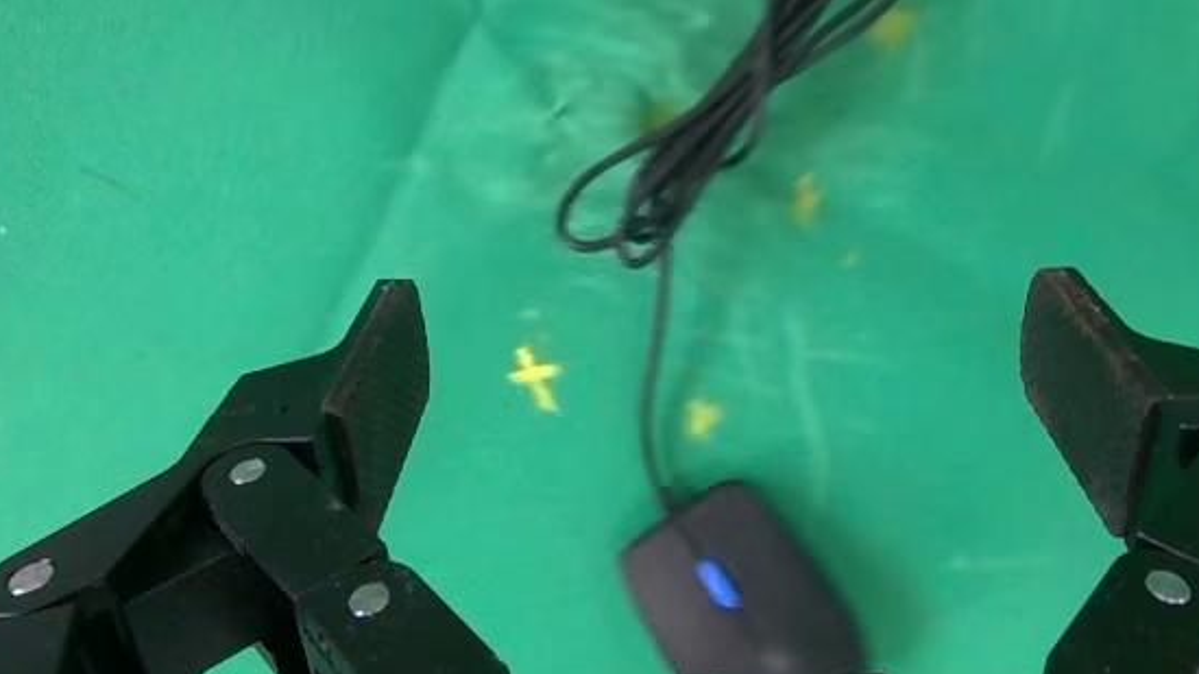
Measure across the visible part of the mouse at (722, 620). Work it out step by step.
Physical size ~ 5.8 cm
Edges: (668, 658), (814, 558)
Apparent size = sqrt((814 - 668)**2 + (658 - 558)**2) = 177 px
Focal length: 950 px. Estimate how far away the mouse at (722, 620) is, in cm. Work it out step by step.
Distance from the camera = focal length * physical size / apparent size = 950 * 5.8 / 177 = 31.1 cm
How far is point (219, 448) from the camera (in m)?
0.10
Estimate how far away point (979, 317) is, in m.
0.33
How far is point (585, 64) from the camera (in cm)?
26.8
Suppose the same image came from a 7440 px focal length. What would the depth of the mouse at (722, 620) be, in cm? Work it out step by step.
Distance from the camera = focal length * physical size / apparent size = 7440 * 5.8 / 177 = 243.8 cm
